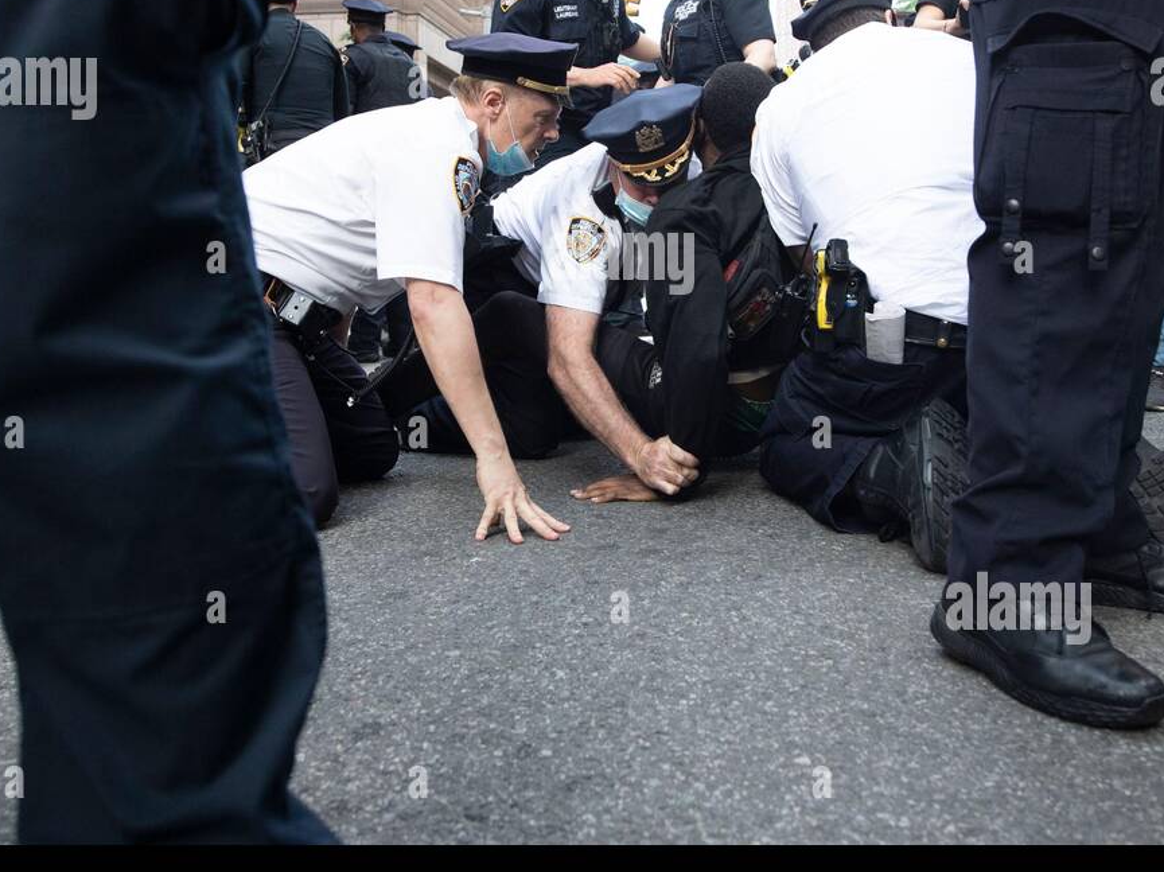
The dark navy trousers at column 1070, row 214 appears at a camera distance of 195.9 centimeters.
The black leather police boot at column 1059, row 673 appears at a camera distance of 189.1 centimeters.
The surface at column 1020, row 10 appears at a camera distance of 199.9 centimeters.
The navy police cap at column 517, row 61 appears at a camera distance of 310.9 centimeters.
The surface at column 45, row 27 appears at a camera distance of 122.1 centimeters.
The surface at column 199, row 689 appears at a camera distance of 123.9 centimeters.
